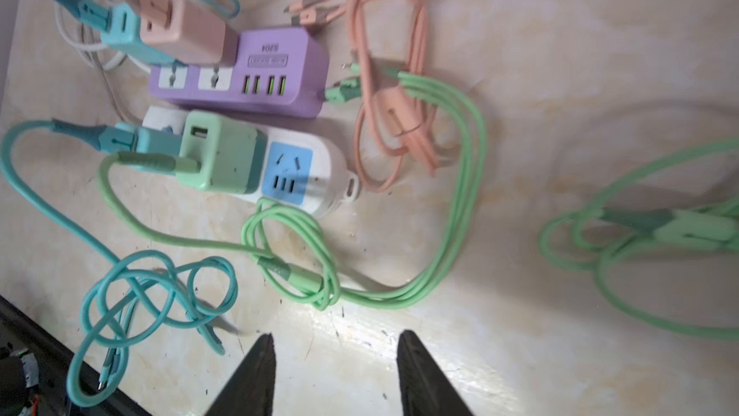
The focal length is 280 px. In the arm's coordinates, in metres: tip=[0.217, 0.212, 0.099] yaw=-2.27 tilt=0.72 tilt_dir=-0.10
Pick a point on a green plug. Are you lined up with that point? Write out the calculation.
Green plug: at (222, 154)
Going straight down, the gripper lands at: (397, 287)
Offset right in the image ~ -0.081 m
Offset up in the image ~ 0.073 m
Image right, in the arm's axes = (cos(yaw), sin(yaw)) = (cos(-2.27), sin(-2.27)) = (-0.644, -0.765)
Image up, in the arm's axes = (-sin(yaw), cos(yaw)) = (0.765, -0.644)
Move = offset right * image right + offset up * image up = -0.081 * (-0.644, -0.765) + 0.073 * (0.765, -0.644) = (0.108, 0.015) m
Goal = tip + move = (0.217, 0.212) + (0.108, 0.015) = (0.325, 0.227) m
Length of the move = sqrt(0.108**2 + 0.015**2) = 0.109 m
Lined up (within 0.02 m)? 0.109 >= 0.02, so no
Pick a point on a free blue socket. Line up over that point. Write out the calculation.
Free blue socket: at (287, 174)
Going straight down, the gripper lands at: (397, 287)
Offset right in the image ~ -0.062 m
Offset up in the image ~ 0.066 m
Image right, in the arm's axes = (cos(yaw), sin(yaw)) = (cos(-2.27), sin(-2.27)) = (-0.644, -0.765)
Image up, in the arm's axes = (-sin(yaw), cos(yaw)) = (0.765, -0.644)
Move = offset right * image right + offset up * image up = -0.062 * (-0.644, -0.765) + 0.066 * (0.765, -0.644) = (0.090, 0.005) m
Goal = tip + move = (0.217, 0.212) + (0.090, 0.005) = (0.307, 0.217) m
Length of the move = sqrt(0.090**2 + 0.005**2) = 0.090 m
Lined up before the move (within 0.02 m)? 0.090 >= 0.02, so no
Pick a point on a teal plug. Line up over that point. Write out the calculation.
Teal plug: at (151, 139)
Going straight down, the gripper lands at: (397, 287)
Offset right in the image ~ -0.132 m
Offset up in the image ~ 0.085 m
Image right, in the arm's axes = (cos(yaw), sin(yaw)) = (cos(-2.27), sin(-2.27)) = (-0.644, -0.765)
Image up, in the arm's axes = (-sin(yaw), cos(yaw)) = (0.765, -0.644)
Move = offset right * image right + offset up * image up = -0.132 * (-0.644, -0.765) + 0.085 * (0.765, -0.644) = (0.150, 0.046) m
Goal = tip + move = (0.217, 0.212) + (0.150, 0.046) = (0.367, 0.258) m
Length of the move = sqrt(0.150**2 + 0.046**2) = 0.157 m
Lined up before the move (within 0.02 m)? 0.157 >= 0.02, so no
